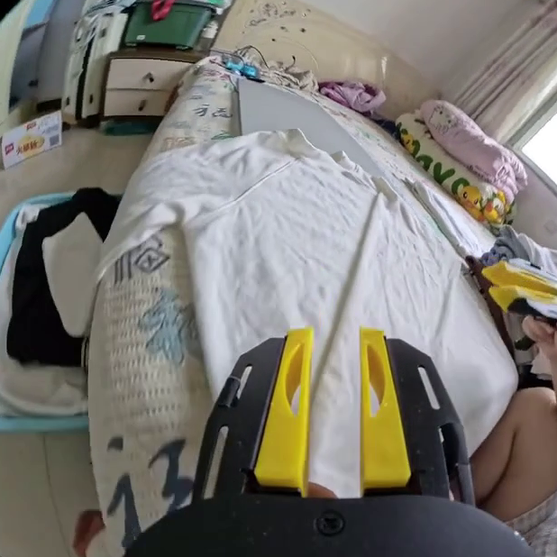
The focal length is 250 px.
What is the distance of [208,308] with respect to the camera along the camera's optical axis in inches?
8.86

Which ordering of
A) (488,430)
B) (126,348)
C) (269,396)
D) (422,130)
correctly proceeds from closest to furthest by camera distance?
(269,396) → (126,348) → (488,430) → (422,130)

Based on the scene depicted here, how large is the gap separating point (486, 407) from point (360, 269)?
11.40 inches

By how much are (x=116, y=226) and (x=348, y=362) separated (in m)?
0.334

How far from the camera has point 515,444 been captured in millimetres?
253

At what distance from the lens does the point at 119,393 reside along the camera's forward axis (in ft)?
0.560

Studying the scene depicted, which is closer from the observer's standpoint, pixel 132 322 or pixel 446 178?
pixel 132 322

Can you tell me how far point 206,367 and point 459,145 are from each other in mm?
1775

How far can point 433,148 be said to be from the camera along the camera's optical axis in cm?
136.2

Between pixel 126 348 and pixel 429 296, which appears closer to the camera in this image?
pixel 126 348

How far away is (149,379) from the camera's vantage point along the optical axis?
0.179 m

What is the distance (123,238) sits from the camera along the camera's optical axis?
266 millimetres

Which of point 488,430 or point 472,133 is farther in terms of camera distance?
point 472,133

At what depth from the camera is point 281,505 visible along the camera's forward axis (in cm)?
4.2

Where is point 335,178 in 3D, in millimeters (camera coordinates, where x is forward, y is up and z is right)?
(534, 222, 117)

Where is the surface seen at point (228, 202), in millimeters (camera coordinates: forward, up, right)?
(341, 103, -69)

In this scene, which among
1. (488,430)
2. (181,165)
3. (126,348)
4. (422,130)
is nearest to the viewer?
(126,348)

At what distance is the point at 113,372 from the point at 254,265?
0.568 feet

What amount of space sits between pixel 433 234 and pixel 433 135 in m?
1.420

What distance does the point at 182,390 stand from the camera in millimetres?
179

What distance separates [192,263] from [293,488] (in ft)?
0.768

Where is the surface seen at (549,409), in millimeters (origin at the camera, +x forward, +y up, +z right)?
(233, -219, 480)

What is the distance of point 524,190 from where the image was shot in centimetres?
125.5
